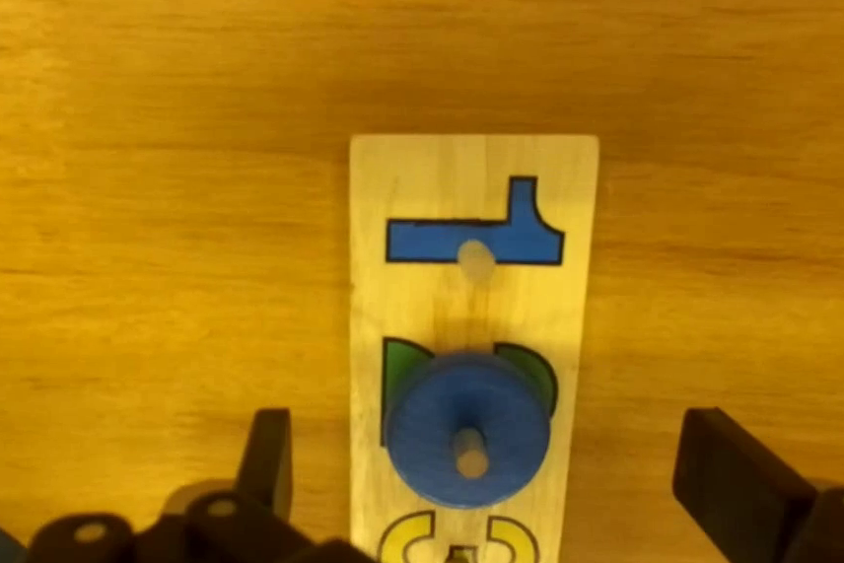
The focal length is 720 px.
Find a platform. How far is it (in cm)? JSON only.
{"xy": [407, 302], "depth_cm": 17.5}
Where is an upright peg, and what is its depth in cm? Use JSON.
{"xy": [470, 455], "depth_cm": 16.7}
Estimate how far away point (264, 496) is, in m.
0.12
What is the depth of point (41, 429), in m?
0.19
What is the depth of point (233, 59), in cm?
16.1
